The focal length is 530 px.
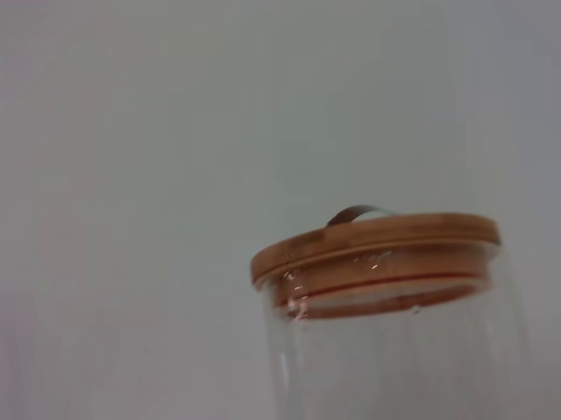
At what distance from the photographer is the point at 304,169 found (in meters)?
0.514

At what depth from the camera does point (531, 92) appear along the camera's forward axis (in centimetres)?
41.4

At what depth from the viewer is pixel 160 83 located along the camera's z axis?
66.0 centimetres

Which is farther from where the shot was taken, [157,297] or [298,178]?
[157,297]

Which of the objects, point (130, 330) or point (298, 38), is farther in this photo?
point (130, 330)

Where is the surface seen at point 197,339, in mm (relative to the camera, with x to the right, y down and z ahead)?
(-102, 147, 615)

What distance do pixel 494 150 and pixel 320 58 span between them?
0.624 feet

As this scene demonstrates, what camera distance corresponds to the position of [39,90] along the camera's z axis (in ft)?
2.657

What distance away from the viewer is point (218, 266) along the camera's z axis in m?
0.605

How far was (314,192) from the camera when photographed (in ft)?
1.664

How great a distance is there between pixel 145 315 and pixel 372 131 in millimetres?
368

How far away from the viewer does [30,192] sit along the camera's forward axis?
0.799 metres

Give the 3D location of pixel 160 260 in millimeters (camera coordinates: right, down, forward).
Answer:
(-154, 60, 654)

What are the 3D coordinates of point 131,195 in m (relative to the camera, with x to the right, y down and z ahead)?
(-0.201, -0.021, 0.690)

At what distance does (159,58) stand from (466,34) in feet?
1.309

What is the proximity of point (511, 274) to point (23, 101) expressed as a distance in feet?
2.450

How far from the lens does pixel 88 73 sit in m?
0.752

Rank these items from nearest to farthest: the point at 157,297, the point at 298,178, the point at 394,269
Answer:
1. the point at 394,269
2. the point at 298,178
3. the point at 157,297

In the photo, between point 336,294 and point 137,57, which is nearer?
point 336,294

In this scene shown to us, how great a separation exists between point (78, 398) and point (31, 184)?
321mm

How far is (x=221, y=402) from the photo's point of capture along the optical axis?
591mm

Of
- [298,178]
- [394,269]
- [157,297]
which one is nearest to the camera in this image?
[394,269]

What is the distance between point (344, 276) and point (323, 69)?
299 millimetres
